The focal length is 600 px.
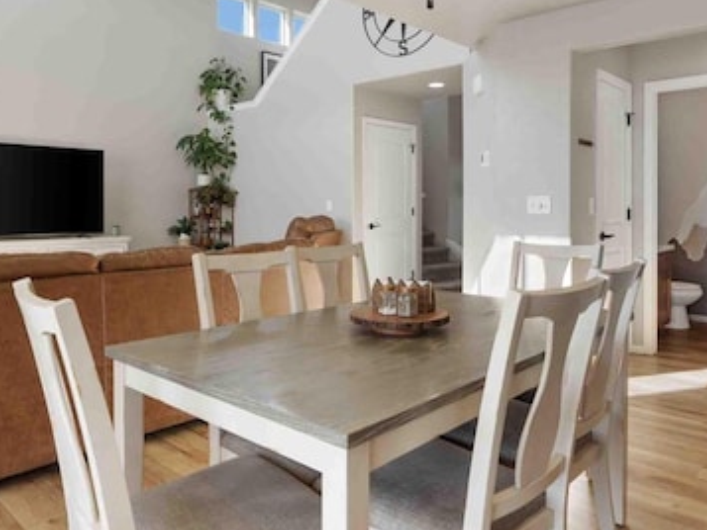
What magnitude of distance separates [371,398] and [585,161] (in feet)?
10.6

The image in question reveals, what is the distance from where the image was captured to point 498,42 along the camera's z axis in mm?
3936

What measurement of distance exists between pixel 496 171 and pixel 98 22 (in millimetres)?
5058

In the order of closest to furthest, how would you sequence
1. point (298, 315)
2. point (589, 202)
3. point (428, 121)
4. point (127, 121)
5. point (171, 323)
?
point (298, 315)
point (171, 323)
point (589, 202)
point (127, 121)
point (428, 121)

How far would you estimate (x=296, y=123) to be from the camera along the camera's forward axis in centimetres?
632

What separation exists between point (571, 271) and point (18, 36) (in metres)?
6.07

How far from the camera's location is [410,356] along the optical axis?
57.9 inches

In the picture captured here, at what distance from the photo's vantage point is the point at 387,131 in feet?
20.1

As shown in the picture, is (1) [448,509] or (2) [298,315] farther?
(2) [298,315]

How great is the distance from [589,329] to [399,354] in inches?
17.7

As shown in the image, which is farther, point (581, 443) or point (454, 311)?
point (454, 311)

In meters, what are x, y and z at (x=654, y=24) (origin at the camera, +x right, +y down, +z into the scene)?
(1.65, -1.32, 3.22)

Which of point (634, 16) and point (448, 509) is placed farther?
point (634, 16)

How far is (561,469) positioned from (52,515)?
1.78 meters

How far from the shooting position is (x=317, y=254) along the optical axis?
2.35 meters

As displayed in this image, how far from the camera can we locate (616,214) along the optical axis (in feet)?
14.2

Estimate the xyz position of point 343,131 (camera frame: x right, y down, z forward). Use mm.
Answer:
(-91, -1302, 5802)

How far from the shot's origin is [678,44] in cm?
417

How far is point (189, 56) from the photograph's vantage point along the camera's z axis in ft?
24.5

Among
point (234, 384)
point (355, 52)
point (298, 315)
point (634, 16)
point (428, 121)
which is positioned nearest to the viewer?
point (234, 384)

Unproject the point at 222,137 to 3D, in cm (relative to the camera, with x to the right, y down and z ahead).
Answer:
(-157, -155, 726)

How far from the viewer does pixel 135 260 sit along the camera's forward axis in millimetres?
2659

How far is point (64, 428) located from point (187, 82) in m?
6.93
